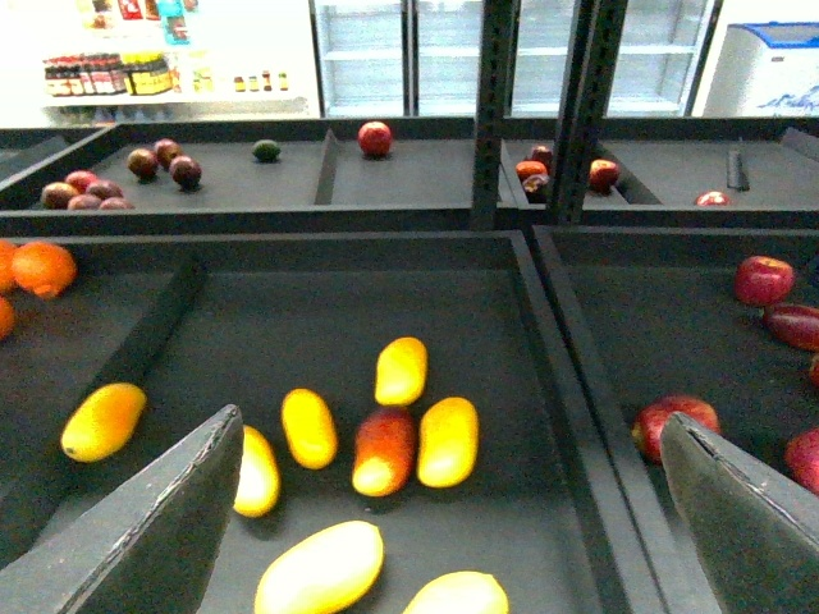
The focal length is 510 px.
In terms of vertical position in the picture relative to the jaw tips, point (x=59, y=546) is further down.
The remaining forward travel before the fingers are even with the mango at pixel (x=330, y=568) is 19.6 cm.
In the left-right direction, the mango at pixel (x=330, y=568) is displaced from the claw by 7.8 cm to the left.
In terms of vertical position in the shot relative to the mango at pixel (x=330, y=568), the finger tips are further up.
